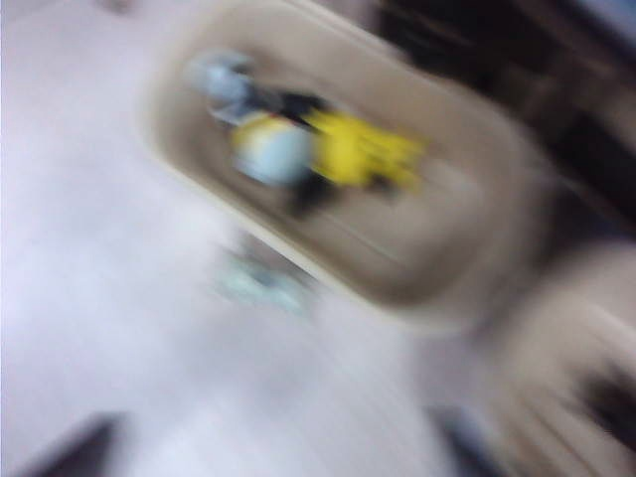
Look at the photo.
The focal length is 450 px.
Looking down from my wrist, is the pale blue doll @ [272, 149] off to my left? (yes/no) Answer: Yes
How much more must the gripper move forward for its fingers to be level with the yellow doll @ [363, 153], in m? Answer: 0.153 m
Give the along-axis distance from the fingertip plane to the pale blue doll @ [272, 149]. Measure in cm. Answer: 15.4 cm
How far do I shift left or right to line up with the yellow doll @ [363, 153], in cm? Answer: Right 2.6 cm
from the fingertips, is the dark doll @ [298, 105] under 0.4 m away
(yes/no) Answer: Yes
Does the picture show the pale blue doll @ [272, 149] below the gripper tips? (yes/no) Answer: No
